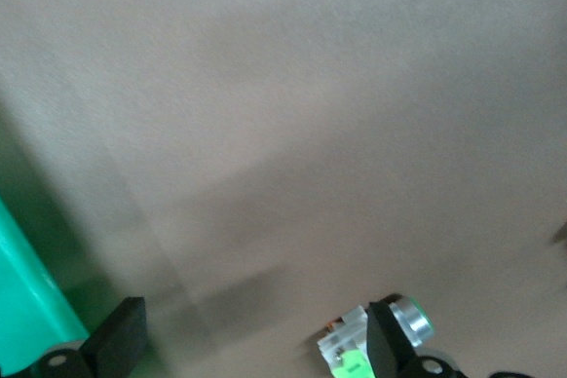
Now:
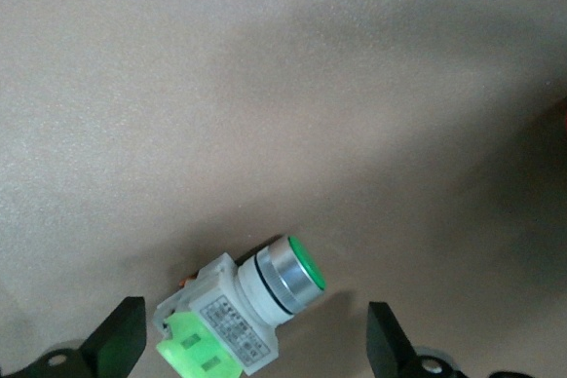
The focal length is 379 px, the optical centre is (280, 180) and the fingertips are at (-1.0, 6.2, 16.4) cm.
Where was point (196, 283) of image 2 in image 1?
[349, 329]
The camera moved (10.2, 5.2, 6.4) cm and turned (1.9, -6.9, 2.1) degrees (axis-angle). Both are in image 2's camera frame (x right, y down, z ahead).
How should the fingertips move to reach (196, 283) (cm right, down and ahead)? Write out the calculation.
Same point in image 1: (349, 329)
Lens distortion: small
Without the rotation = (349, 329) rotated by (-1.9, 6.9, -2.1) degrees = (405, 345)
Shift in x = 405 - 196 = 209 px
Pixels from centre = 405 - 280 = 125 px
Depth = (focal length * move right - pixels from centre * move ahead) / shift = (379 * 10.2 - 125 * 6.4) / 209 = (3865.8 - 800) / 209 = 3065.8 / 209 = 14.7 cm
Right of the camera = (x - centre x) * depth / focal length = (196 - 280) * 14.7 / 379 = -3.3 cm
Down from the camera = (y - centre y) * depth / focal length = (283 - 180) * 14.7 / 379 = 4.0 cm
From the fingertips = (right, down, depth) - fingertips = (-3.3, 4.0, 14.7) - (-1.0, 6.2, 16.4) = (-2.3, -2.2, -1.7) cm
Would closing now pinch that exact spot? no
